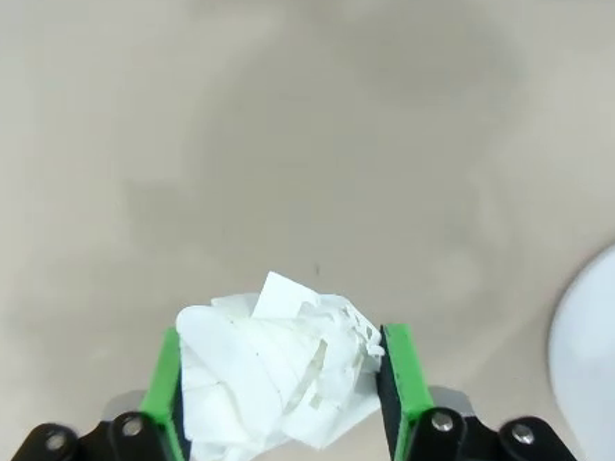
**How far from the camera would you say the crumpled paper ball at (278, 378) is? Measure in meters. Number only.**
0.129

**Given the spot at pixel (174, 415) and the spot at pixel (250, 315), return the one farther from the camera.**
spot at pixel (250, 315)

**Distance of the spot at pixel (46, 299) from the lens? Measure in meters. Number only.**
0.224

**The spot at pixel (100, 121) is how far from the camera? Measure in meters. Number only.**
0.189

**How far into the scene is the spot at pixel (142, 9), counting from the camera? Measure in meters. Number only.**
0.170

**Let me check the distance from the spot at pixel (367, 197) to the spot at pixel (153, 67). Measure in meters. Number only.**
0.099

